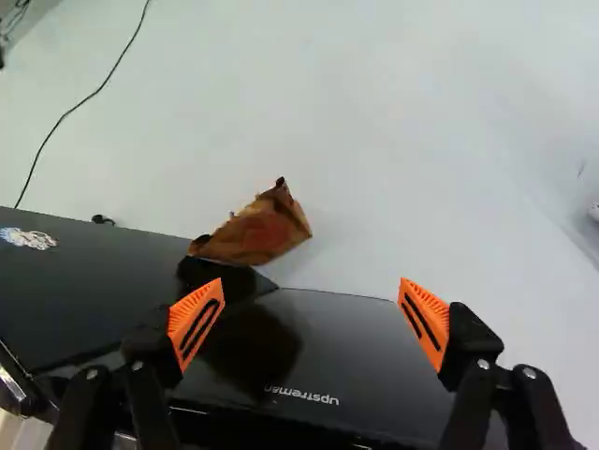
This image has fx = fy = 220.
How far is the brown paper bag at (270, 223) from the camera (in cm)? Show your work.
True span ≈ 35.2 cm
Edge pixels: (221, 261), (298, 204)
Apparent span = sqrt((298 - 221)^2 + (261 - 204)^2) = 96 px
Depth = focal length * true span / apparent span = 220 * 35.2 / 96 = 80.7 cm
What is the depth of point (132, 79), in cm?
127.5
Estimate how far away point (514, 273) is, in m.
0.843
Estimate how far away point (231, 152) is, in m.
1.117
